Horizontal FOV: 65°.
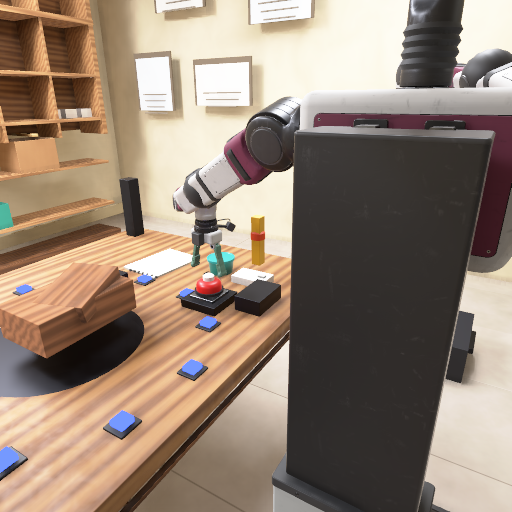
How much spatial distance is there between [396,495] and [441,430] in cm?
151.9

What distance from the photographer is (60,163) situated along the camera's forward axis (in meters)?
3.871

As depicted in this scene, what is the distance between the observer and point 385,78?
314.6 cm

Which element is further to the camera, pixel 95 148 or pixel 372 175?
pixel 95 148

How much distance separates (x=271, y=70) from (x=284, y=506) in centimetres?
363.3

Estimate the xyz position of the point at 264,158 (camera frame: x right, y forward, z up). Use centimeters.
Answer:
(1.3, 63.2, 15.4)

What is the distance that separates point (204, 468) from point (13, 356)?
924 millimetres

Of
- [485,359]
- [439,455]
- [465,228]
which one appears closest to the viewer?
[465,228]

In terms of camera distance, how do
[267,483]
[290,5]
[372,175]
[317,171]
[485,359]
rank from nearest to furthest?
[372,175], [317,171], [267,483], [485,359], [290,5]

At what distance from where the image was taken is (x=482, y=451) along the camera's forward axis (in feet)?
5.473

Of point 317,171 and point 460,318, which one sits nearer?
point 317,171

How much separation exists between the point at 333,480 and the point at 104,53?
5086 millimetres

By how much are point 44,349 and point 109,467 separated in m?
0.341

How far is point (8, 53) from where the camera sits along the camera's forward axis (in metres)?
3.405

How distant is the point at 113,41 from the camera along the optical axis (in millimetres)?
4403

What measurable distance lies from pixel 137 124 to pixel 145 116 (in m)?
0.166

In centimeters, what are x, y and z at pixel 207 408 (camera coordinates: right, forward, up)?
(-10.8, 89.0, -33.9)

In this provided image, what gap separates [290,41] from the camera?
11.245 feet

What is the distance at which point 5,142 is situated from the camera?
3.194 meters

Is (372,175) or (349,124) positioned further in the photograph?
(349,124)

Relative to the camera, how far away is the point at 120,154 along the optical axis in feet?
16.122

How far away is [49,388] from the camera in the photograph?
36.04 inches

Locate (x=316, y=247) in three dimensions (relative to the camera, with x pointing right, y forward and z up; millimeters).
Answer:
(65, 434, 9)
